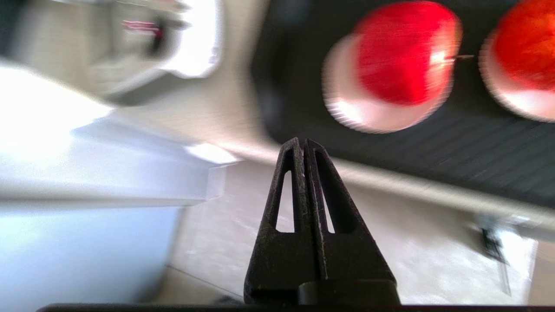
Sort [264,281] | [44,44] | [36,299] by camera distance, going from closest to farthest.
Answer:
[264,281] → [44,44] → [36,299]

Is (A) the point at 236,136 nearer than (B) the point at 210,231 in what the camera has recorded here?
Yes

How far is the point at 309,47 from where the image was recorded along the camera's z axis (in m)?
0.319

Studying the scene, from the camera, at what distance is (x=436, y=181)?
26.2 cm

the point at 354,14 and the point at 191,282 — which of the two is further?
the point at 191,282

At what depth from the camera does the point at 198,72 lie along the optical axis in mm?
305

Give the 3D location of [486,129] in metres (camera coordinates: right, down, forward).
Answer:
(0.195, -0.026, 0.261)

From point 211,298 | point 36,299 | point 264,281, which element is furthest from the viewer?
point 211,298

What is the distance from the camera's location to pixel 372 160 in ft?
0.919

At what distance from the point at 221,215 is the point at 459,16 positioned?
45.01 inches

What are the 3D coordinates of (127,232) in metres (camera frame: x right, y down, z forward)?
(-0.545, 0.268, 0.994)

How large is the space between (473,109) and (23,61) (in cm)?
62.1

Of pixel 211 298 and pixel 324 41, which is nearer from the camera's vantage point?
pixel 324 41

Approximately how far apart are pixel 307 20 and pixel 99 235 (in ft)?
3.041

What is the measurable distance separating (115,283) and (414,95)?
1164mm

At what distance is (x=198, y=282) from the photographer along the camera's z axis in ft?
4.062

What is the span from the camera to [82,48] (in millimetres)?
404

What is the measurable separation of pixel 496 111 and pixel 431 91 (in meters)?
0.091

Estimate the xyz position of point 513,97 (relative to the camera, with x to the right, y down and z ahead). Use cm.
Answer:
(20.4, -5.2, 24.1)

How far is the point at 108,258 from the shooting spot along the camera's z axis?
37.13 inches

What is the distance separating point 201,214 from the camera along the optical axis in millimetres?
1278

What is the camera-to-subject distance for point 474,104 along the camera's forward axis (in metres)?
0.267

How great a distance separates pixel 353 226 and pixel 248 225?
1177mm
